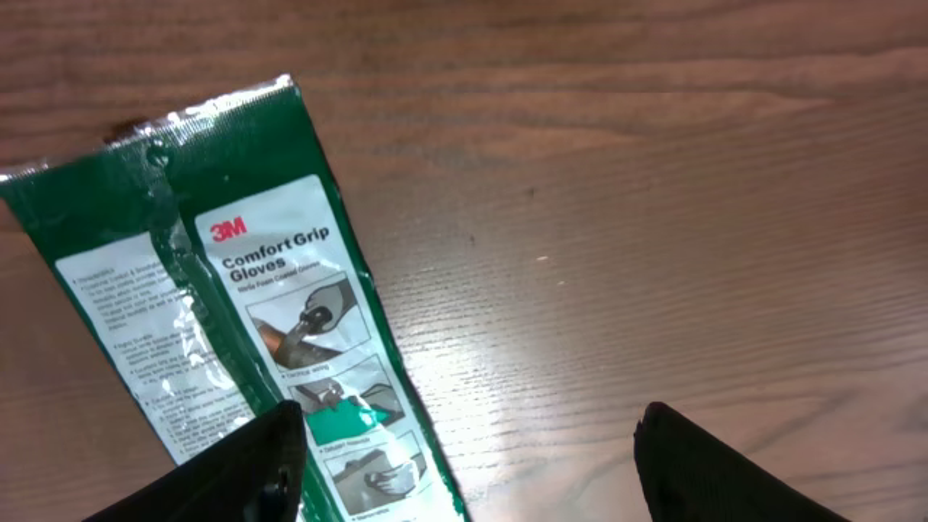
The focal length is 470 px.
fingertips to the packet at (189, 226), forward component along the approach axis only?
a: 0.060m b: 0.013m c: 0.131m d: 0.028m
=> c
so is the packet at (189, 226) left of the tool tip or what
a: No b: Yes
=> b
